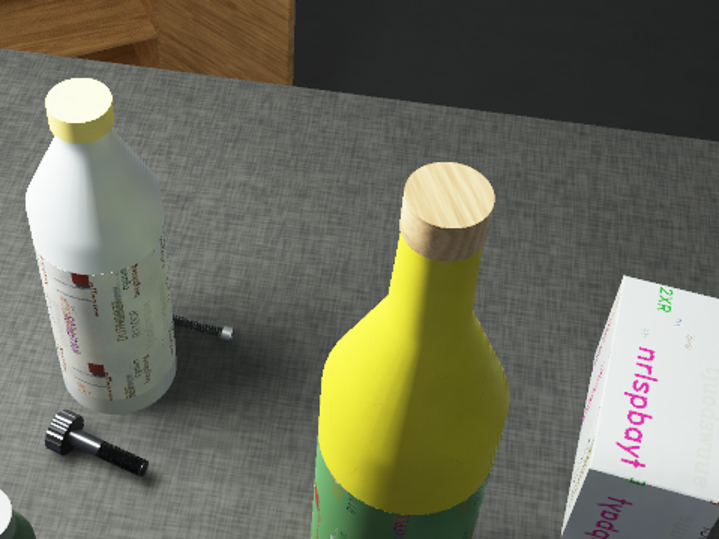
the bolt at (209,329) distance from viewpoint - 73 cm.
the point at (616,326) depth value - 66 cm.
the point at (460,380)/the point at (595,530) farther from lens - The point at (595,530).
the point at (455,8) distance from lens - 236 cm.
the bottle at (102,255) ↔ the point at (129,305) distance - 4 cm.
the bottle at (102,255) distance to camera - 59 cm.
range the bolt at (209,329) to the box at (656,427) - 27 cm.
the point at (455,8) → the point at (98,535) length - 187 cm.
